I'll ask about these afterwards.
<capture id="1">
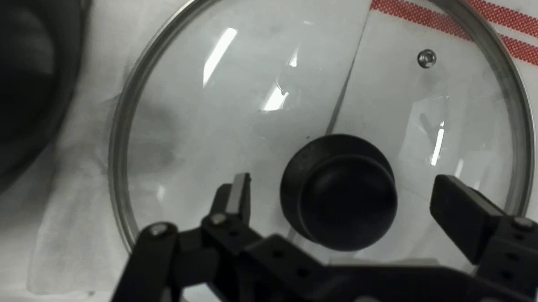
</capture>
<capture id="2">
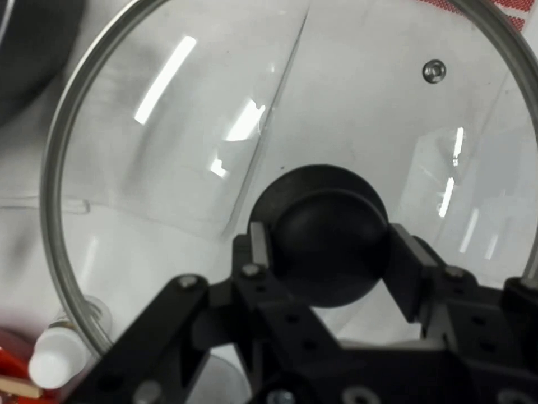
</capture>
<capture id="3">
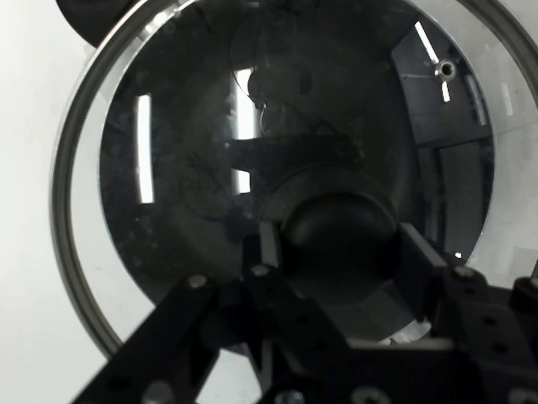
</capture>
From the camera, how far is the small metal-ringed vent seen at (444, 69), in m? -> 0.203 m
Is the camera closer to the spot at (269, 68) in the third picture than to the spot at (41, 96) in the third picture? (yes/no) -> yes
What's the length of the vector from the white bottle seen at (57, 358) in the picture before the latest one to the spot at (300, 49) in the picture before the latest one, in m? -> 0.280 m
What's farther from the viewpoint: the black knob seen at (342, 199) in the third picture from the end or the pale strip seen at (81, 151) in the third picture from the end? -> the pale strip
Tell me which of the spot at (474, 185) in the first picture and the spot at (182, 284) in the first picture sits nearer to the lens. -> the spot at (182, 284) in the first picture
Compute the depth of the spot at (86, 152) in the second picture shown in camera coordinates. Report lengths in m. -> 0.304 m
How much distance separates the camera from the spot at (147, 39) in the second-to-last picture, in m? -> 0.285 m
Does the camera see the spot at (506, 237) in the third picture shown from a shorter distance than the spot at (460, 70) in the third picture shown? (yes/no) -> no
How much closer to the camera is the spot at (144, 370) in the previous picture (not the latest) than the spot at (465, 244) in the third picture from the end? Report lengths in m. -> 0.049 m
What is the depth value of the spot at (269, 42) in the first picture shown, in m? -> 0.195 m
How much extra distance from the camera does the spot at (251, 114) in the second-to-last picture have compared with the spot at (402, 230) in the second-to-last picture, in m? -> 0.138 m
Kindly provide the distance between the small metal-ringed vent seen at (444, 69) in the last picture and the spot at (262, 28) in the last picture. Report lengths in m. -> 0.091 m
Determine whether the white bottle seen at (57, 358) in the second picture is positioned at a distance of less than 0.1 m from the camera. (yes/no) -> no
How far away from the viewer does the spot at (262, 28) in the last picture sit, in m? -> 0.194 m
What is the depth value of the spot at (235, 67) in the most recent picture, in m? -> 0.197 m
